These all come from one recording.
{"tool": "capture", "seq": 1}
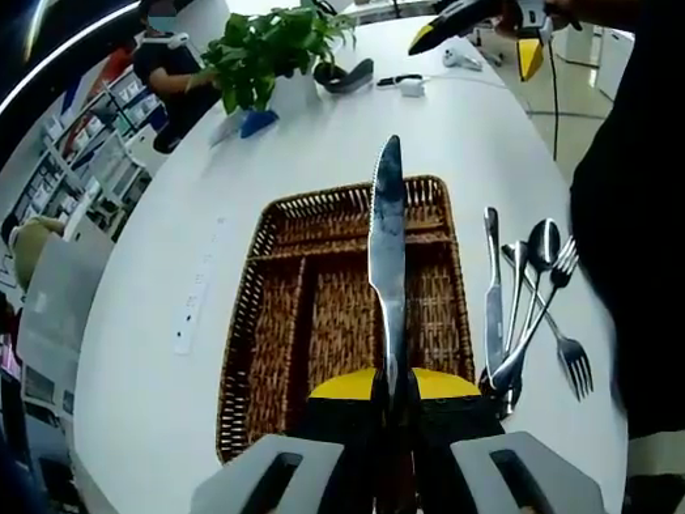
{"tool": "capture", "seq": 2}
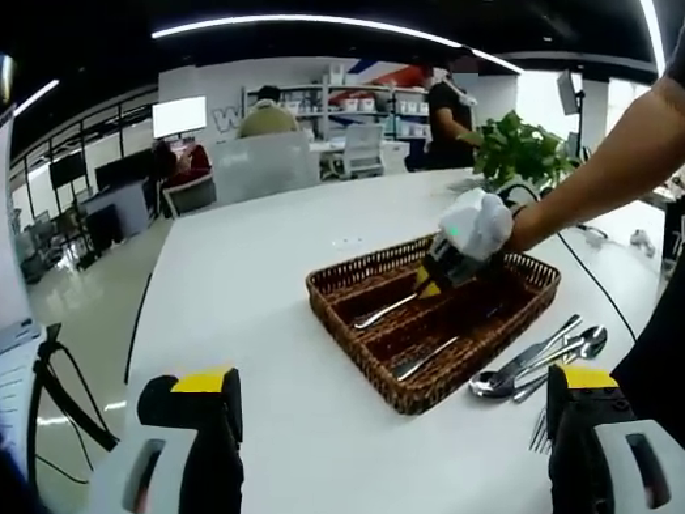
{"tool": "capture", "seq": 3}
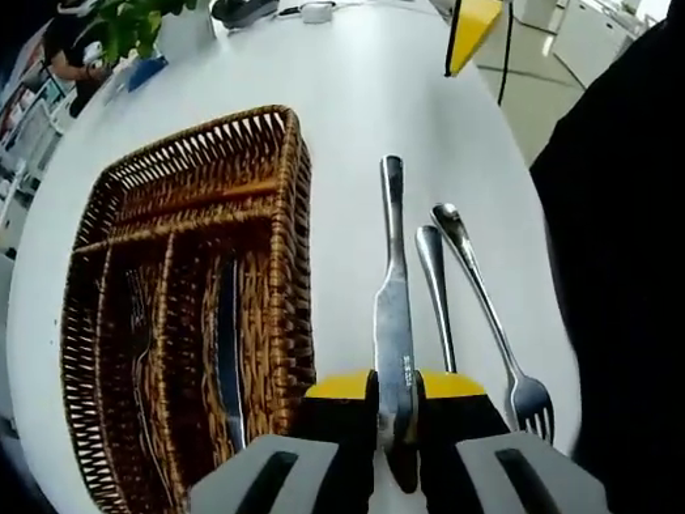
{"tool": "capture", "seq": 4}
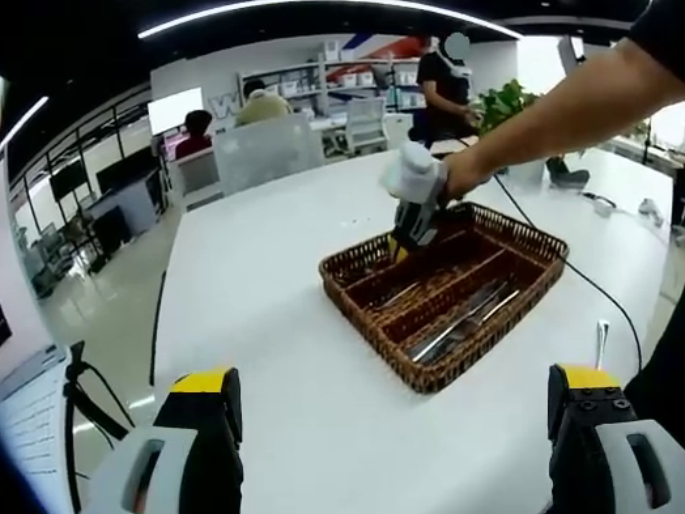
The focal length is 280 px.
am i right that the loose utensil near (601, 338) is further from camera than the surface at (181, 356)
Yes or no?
no
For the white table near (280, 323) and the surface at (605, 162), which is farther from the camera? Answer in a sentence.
Between the surface at (605, 162) and the white table near (280, 323), the one that lies farther from the camera is the surface at (605, 162).
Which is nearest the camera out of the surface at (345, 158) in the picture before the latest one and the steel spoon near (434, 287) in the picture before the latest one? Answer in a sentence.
Between the surface at (345, 158) in the picture before the latest one and the steel spoon near (434, 287) in the picture before the latest one, the one closer to the camera is the steel spoon near (434, 287) in the picture before the latest one.
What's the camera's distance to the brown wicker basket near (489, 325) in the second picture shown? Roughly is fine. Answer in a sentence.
The brown wicker basket near (489, 325) in the second picture shown lies at roughly 34 cm from the camera.
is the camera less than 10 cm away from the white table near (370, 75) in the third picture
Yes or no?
no
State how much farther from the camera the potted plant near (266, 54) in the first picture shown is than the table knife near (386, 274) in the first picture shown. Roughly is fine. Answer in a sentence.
The additional distance from the camera to the potted plant near (266, 54) in the first picture shown, beyond the table knife near (386, 274) in the first picture shown, is 33 cm.
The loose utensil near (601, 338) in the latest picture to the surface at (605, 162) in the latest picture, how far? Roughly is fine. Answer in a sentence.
The distance of the loose utensil near (601, 338) in the latest picture from the surface at (605, 162) in the latest picture is about 135 cm.
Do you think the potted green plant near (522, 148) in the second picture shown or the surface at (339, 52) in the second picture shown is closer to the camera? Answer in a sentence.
Between the potted green plant near (522, 148) in the second picture shown and the surface at (339, 52) in the second picture shown, the lens is nearest to the potted green plant near (522, 148) in the second picture shown.
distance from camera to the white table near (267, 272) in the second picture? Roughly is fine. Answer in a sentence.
Along the camera's viewing axis, the white table near (267, 272) in the second picture is 53 cm out.
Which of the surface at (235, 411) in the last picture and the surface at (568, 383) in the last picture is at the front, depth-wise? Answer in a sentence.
Of the surface at (568, 383) in the last picture and the surface at (235, 411) in the last picture, the one nearer the lens is the surface at (568, 383) in the last picture.
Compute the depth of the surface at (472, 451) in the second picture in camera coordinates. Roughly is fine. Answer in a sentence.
The depth of the surface at (472, 451) in the second picture is 19 cm.
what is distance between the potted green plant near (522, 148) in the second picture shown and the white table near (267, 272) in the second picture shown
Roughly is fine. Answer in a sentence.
The 3D distance between the potted green plant near (522, 148) in the second picture shown and the white table near (267, 272) in the second picture shown comes to 74 cm.
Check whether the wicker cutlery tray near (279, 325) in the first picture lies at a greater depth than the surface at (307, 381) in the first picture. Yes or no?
yes
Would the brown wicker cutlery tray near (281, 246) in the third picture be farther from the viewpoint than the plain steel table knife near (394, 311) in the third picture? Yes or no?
no
